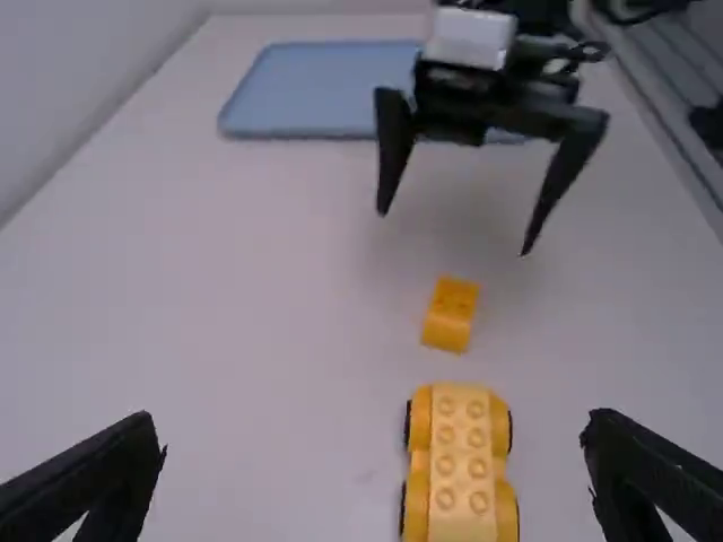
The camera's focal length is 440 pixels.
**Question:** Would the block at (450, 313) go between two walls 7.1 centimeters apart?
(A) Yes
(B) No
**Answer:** A

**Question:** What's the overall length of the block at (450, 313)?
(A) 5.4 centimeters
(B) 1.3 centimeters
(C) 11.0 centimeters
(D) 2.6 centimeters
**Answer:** A

